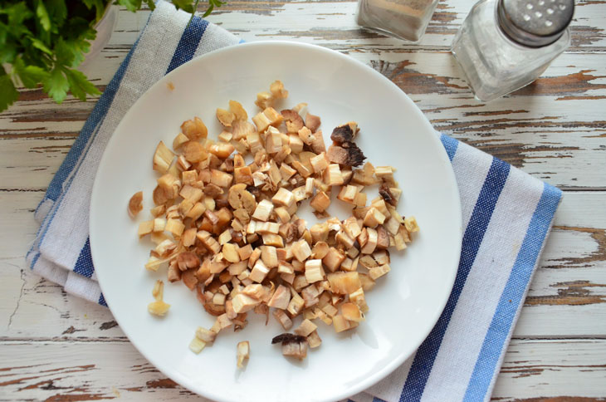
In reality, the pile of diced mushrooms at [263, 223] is 16 cm wide.
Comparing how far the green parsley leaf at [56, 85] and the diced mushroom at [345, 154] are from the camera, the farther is the diced mushroom.
